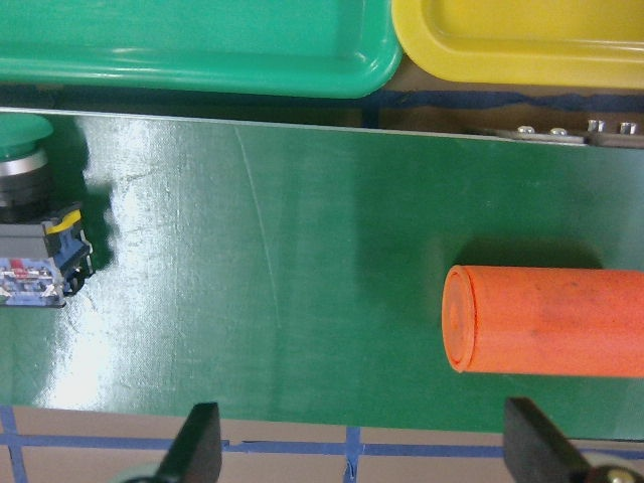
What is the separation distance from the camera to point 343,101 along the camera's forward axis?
0.864ft

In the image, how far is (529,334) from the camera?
0.624 feet

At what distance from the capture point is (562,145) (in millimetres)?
201

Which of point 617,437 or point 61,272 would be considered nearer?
point 61,272

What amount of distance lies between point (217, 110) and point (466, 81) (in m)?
0.135

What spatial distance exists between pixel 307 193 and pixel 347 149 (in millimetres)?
26

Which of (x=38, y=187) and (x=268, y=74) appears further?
(x=268, y=74)

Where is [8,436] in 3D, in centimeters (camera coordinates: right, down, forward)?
(-22.7, 14.0, 33.3)

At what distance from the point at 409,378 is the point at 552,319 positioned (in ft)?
0.250

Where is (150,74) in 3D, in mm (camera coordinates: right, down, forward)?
(-88, -84, 236)

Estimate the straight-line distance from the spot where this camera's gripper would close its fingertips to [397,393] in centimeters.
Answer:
8.2

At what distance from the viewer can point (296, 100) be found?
264 millimetres

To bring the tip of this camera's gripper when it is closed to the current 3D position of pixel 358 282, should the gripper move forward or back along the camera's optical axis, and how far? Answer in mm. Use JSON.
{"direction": "forward", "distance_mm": 59}

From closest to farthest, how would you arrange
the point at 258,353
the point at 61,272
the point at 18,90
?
1. the point at 61,272
2. the point at 258,353
3. the point at 18,90

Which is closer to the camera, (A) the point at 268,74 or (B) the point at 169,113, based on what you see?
(A) the point at 268,74

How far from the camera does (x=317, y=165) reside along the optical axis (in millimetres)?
204

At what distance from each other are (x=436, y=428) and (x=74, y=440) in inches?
10.17

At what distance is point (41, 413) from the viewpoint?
1.075ft

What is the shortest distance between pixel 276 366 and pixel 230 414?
0.119 ft

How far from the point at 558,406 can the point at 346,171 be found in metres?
0.161

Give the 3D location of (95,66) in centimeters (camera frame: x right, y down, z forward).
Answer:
(-11.6, -8.8, 23.6)

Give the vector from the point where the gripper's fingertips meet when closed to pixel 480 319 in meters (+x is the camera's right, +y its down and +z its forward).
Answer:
(0.052, -0.026, 0.030)

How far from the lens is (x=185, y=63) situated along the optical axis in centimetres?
24.0

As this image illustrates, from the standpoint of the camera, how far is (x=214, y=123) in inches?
7.84

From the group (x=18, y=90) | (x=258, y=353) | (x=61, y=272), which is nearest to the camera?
(x=61, y=272)

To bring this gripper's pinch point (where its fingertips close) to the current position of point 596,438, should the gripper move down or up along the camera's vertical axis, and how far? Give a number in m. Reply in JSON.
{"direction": "down", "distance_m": 0.044}

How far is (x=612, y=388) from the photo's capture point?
23.4 centimetres
